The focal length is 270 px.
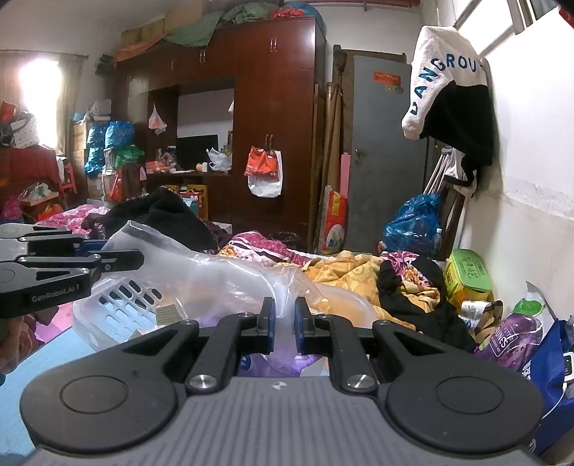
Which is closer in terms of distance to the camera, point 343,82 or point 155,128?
point 343,82

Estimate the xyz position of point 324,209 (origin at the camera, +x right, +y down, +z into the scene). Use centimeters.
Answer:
(38.8, -29.4, 254.0)

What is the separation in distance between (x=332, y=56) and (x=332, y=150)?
1.10 meters

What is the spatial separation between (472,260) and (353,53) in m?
2.43

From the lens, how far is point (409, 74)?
2.02m

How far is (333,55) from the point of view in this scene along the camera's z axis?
2.33 meters

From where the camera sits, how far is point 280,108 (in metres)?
2.19

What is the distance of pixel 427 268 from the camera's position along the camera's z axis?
3.419 feet

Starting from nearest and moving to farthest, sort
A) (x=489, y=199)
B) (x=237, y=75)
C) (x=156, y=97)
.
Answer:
(x=489, y=199) < (x=237, y=75) < (x=156, y=97)

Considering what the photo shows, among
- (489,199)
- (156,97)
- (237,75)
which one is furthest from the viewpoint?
(156,97)

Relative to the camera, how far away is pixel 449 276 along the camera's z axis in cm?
97.4

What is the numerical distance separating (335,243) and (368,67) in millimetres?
1802

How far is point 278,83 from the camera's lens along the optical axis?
6.954 feet

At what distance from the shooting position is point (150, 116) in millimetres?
2649

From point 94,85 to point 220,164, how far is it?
8.073 ft

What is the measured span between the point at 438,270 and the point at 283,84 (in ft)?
6.55

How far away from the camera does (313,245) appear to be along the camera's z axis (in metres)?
2.58

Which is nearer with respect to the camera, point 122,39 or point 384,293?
point 384,293

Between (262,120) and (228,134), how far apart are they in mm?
734

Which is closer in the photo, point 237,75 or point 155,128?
point 237,75

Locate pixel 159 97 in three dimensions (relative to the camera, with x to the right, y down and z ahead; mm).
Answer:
(-1513, -1734, 2663)

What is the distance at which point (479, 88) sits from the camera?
841mm

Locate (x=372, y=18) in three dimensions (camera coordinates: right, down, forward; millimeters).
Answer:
(985, -2452, 2059)
